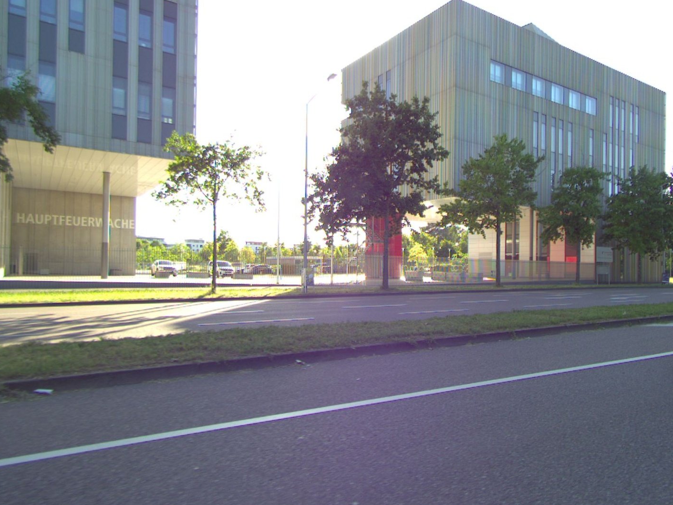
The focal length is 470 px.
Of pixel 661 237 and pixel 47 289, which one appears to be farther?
pixel 661 237

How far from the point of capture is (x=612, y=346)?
8089 mm

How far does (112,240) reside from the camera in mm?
42075

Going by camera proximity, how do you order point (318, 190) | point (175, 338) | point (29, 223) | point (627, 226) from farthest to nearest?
point (627, 226) > point (29, 223) > point (318, 190) > point (175, 338)

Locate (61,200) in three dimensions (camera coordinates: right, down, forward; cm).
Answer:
(-2346, -426, 3993)

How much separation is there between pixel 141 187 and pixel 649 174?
52262 mm

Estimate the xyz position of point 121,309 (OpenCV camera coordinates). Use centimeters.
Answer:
(-629, 161, 1370)

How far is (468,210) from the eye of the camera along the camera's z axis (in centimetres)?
3426

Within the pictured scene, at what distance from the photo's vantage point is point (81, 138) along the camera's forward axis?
24816 mm

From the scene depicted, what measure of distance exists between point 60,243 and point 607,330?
41916 millimetres

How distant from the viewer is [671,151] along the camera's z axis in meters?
49.1

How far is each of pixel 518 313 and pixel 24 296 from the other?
16.7 metres

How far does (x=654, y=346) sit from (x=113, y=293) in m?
18.0

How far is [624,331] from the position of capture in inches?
386

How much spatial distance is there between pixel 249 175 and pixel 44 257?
27.1 metres

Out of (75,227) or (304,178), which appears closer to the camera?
(304,178)

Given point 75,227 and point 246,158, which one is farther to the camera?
point 75,227

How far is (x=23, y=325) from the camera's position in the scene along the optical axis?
9920 millimetres

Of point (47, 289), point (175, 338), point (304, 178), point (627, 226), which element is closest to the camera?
point (175, 338)

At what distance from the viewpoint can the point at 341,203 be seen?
85.8 ft

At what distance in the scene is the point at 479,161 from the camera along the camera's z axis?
2936cm

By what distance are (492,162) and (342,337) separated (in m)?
24.9

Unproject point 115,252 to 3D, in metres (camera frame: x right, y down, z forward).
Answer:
(-19.91, 0.00, 42.21)
